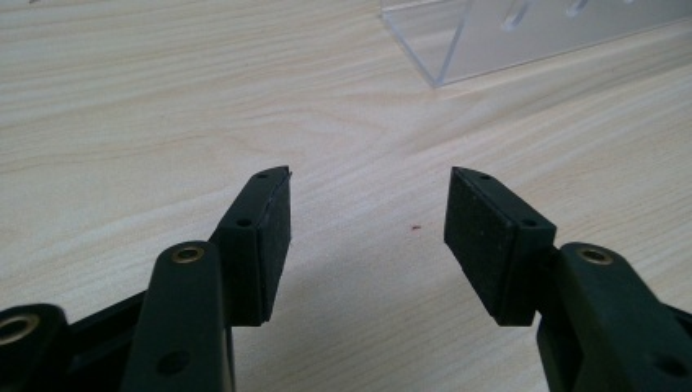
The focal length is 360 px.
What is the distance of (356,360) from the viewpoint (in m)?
0.116

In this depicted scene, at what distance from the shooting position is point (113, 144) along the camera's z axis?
148mm

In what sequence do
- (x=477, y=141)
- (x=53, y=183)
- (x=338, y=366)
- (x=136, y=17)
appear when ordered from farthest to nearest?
(x=136, y=17) → (x=477, y=141) → (x=53, y=183) → (x=338, y=366)

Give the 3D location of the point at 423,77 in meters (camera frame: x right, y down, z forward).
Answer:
(0.041, -0.062, 0.186)

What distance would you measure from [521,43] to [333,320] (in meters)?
0.163

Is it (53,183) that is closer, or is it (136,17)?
(53,183)

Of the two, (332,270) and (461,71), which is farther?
(461,71)

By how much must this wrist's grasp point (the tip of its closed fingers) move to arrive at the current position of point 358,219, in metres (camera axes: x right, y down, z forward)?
(-0.005, 0.007, 0.030)

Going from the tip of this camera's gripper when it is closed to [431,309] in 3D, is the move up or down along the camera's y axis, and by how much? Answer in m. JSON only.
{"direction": "down", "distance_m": 0.038}

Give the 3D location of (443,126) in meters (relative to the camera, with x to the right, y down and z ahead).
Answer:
(0.046, -0.033, 0.170)

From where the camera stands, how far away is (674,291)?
13.7 cm

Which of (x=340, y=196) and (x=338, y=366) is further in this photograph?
(x=340, y=196)

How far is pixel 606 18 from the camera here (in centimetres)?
19.2

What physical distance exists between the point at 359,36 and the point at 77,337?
18.6 centimetres

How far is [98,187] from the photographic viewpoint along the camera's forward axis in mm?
138

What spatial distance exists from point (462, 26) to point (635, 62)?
136 millimetres

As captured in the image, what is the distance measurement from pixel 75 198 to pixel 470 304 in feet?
0.505

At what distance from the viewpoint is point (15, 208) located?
130 millimetres

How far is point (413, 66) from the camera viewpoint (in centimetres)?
19.0

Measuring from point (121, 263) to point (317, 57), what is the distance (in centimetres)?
13.1

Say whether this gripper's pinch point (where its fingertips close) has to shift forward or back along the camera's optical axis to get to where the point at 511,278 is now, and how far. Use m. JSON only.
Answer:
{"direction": "back", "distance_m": 0.036}

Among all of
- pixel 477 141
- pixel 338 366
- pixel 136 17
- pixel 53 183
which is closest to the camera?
pixel 338 366

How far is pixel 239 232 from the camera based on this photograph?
0.073m

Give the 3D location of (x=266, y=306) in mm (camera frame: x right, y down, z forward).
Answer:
(-18, 25, 79)

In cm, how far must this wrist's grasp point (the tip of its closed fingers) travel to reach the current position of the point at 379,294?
3.7

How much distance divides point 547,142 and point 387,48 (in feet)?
0.316

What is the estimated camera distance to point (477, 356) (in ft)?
0.392
